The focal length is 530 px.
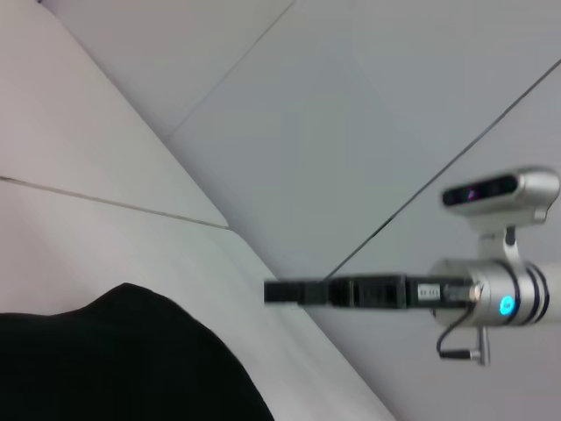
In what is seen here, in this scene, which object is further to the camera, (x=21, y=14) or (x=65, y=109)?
(x=21, y=14)

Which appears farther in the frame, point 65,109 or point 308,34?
point 308,34

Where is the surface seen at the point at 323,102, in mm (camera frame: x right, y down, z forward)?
(77, -177, 851)

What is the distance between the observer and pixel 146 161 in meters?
0.770

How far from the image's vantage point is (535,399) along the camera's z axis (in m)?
0.724

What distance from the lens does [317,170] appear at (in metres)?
0.845

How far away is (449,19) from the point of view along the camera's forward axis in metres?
0.798

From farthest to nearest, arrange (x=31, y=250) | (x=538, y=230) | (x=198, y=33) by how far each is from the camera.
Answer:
(x=198, y=33)
(x=538, y=230)
(x=31, y=250)

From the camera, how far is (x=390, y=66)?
0.820 meters

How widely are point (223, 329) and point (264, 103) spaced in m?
0.461

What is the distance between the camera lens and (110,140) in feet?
2.338

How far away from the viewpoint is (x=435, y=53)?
31.53 inches

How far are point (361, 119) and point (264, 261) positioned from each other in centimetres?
27.2

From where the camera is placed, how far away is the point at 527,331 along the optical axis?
0.734 meters

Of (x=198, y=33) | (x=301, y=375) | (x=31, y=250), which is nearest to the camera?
(x=31, y=250)

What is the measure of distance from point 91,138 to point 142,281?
270 mm

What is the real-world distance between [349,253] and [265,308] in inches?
7.90

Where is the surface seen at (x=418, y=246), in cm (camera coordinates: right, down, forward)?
(21.2, 4.8, 78.8)

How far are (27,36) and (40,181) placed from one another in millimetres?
427

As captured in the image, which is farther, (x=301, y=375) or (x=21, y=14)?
(x=21, y=14)

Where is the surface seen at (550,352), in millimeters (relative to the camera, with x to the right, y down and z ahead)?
(371, 186, 723)

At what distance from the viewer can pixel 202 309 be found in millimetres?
527

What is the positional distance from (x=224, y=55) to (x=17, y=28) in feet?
1.034
